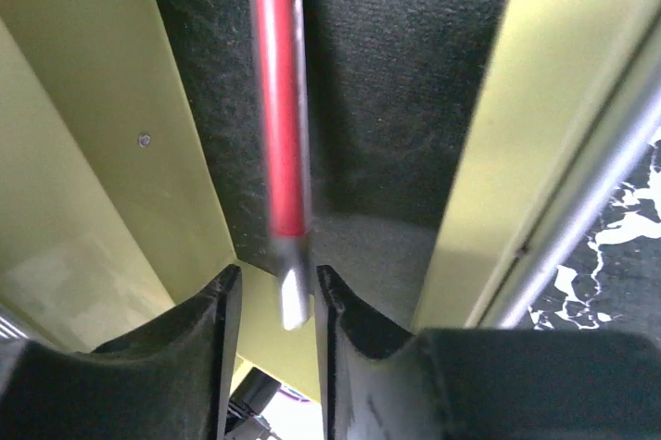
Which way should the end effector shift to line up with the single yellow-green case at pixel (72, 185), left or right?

left

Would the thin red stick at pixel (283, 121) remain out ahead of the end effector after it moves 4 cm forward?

no

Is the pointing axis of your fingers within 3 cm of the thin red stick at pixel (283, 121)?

no

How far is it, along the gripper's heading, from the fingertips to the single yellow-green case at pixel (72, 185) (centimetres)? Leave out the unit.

0.5

